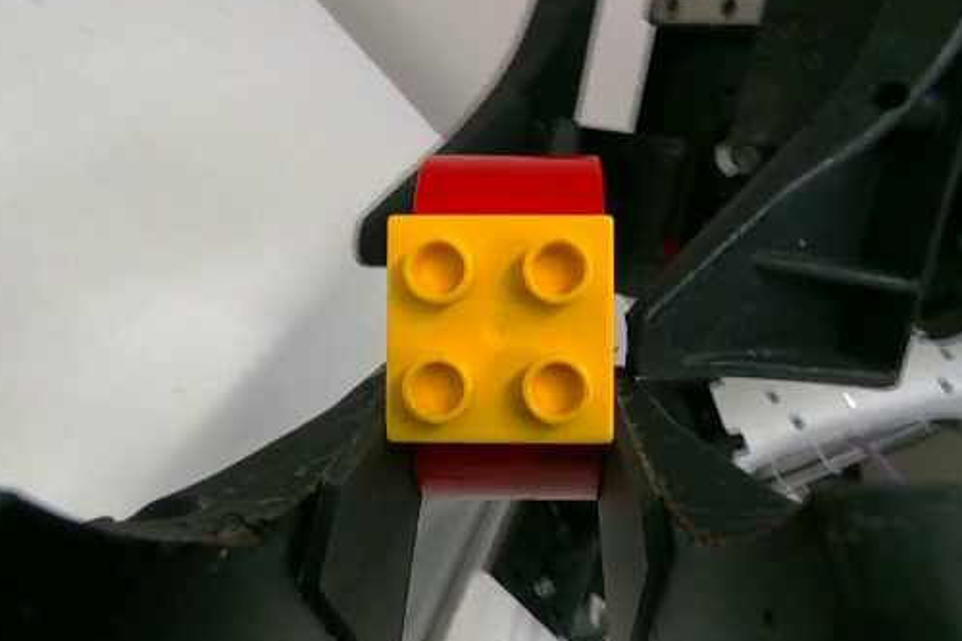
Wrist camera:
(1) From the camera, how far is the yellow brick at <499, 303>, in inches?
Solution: 4
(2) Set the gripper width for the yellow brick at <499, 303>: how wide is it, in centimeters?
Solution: 3
